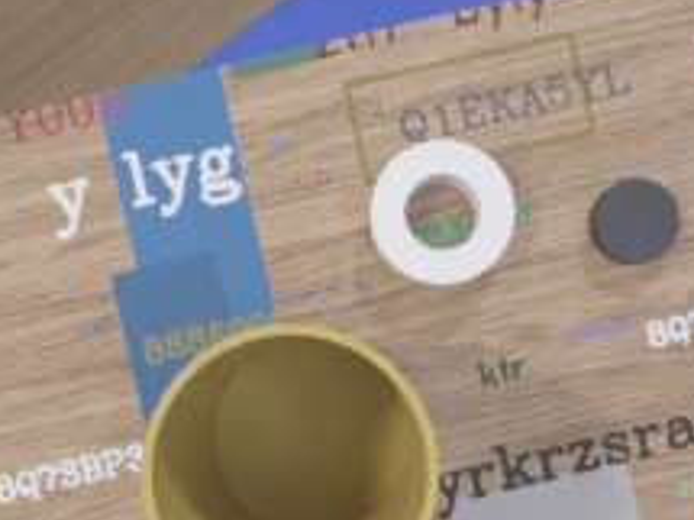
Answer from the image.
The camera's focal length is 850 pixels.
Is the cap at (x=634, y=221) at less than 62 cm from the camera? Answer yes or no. Yes
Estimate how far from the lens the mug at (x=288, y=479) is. I'd say 35.6 cm.
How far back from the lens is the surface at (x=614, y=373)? Roughly 36.2 cm from the viewpoint.
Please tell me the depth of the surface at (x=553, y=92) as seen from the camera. Looks like 37.6 cm.
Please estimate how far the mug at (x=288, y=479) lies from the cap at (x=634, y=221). Just about 18.3 cm.
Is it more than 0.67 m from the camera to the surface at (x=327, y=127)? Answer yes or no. No
